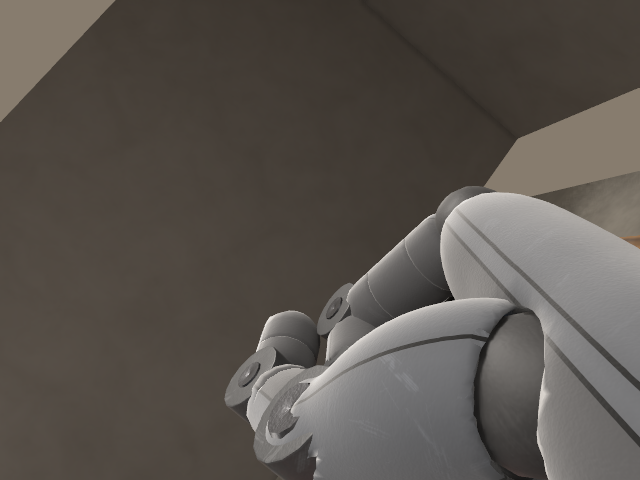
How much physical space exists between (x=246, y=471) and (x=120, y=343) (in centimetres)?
113.8

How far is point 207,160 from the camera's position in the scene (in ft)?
12.32

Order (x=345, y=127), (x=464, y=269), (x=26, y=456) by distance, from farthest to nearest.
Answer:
1. (x=345, y=127)
2. (x=26, y=456)
3. (x=464, y=269)

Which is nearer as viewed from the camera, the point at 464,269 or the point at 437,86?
the point at 464,269

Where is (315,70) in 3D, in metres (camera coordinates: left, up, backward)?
(0.031, 1.160, -3.958)

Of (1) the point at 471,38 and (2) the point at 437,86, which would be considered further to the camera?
(2) the point at 437,86

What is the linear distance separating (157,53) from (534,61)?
7.720 feet

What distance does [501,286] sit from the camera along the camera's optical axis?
0.10 m

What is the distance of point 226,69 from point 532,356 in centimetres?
396.4

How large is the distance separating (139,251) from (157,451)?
124.2 cm

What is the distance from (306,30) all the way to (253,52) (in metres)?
0.41

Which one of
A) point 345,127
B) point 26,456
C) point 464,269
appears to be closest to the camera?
point 464,269

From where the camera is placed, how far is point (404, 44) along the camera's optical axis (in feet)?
13.52

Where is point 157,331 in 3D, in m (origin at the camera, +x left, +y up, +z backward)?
(1.016, -0.572, -3.618)

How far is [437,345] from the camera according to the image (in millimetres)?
88

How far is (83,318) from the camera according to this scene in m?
3.53

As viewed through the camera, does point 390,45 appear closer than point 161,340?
No

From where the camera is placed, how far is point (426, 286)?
142 millimetres

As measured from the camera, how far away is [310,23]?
397.2cm

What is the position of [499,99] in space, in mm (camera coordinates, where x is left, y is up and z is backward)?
(-1246, 975, -4016)

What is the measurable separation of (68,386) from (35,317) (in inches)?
18.08

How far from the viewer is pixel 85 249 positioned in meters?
3.55

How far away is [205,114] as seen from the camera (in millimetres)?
3771
